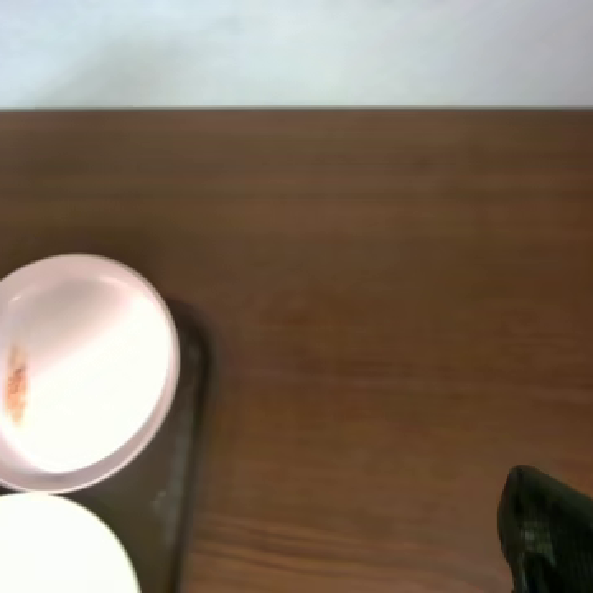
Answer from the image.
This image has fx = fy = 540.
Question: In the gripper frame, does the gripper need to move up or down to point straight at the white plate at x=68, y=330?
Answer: down

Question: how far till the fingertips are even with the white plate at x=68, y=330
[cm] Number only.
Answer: 32.5

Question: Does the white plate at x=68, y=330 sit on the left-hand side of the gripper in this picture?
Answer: yes

